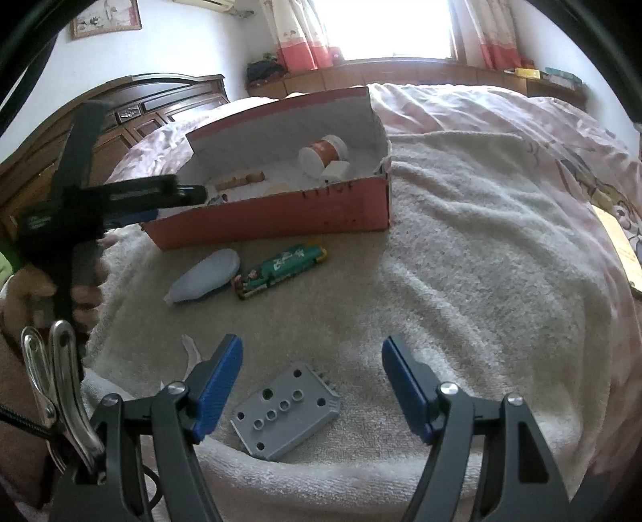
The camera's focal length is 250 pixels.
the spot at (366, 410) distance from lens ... 121 millimeters.
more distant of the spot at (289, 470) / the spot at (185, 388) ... The spot at (289, 470).
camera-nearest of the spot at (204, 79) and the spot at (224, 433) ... The spot at (224, 433).
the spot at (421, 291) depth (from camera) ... 155 millimeters.
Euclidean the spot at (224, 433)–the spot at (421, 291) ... 161 millimeters.
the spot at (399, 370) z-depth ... 89 millimeters.
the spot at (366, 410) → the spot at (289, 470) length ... 54 millimeters.
